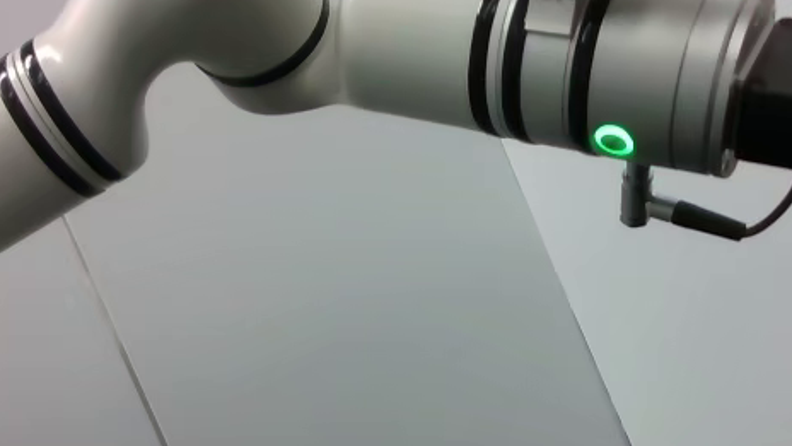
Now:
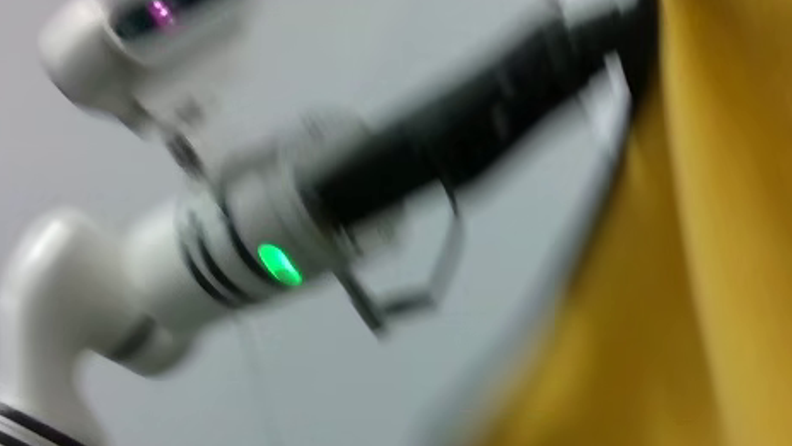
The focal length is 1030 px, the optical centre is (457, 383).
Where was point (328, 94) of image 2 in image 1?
out of view
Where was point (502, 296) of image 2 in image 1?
hidden
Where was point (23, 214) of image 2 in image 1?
out of view
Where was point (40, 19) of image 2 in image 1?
out of view
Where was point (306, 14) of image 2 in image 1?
out of view
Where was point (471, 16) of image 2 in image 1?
out of view
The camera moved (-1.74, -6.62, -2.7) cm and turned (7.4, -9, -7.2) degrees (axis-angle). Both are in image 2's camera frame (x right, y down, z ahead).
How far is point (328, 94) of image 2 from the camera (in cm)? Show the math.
Same point in image 1: out of view, so can't triangulate
Depth ≈ 93.3 cm
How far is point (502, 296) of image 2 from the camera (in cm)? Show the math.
Same point in image 1: hidden, so can't triangulate
Depth ≈ 93.7 cm
